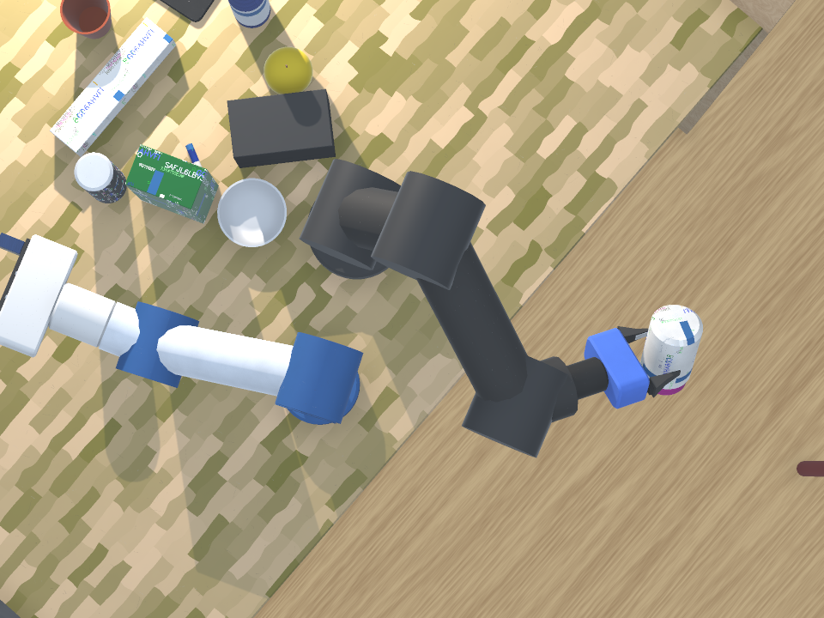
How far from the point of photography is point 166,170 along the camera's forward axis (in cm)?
266.0

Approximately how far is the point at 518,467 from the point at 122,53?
4.049ft

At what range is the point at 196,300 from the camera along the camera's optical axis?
110.52 inches

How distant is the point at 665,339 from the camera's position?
260.0 centimetres

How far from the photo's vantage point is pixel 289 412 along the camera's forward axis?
279.4 cm

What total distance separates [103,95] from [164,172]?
0.667 feet

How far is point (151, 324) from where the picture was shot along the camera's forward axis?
2.59 m

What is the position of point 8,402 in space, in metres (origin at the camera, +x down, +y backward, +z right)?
(0.131, -2.797, -0.569)

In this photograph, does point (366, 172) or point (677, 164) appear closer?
point (366, 172)

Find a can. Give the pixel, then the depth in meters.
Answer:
(100,178), 2.686 meters

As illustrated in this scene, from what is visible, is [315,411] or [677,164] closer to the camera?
[315,411]

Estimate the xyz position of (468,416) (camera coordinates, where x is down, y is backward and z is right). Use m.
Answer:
(0.140, -2.581, 0.073)

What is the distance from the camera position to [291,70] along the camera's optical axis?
109.02 inches

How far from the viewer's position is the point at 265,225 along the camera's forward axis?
9.224ft

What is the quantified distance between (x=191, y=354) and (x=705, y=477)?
1.40m

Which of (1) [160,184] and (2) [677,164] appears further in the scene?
(2) [677,164]

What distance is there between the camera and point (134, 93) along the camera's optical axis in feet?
9.28

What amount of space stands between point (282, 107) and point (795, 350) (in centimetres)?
133.9
